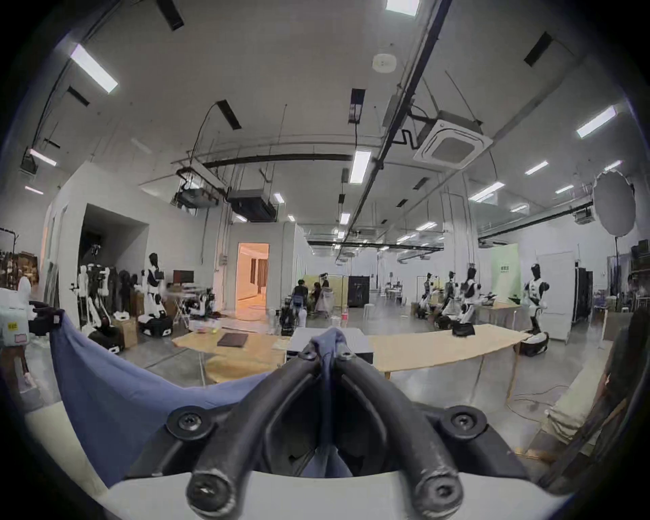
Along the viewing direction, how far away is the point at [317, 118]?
4.07 m.

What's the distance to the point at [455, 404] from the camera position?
1.36 m.

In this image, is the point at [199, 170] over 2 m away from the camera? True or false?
True.

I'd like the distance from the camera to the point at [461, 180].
5.41 m.

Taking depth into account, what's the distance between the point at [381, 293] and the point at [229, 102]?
8.63 m.

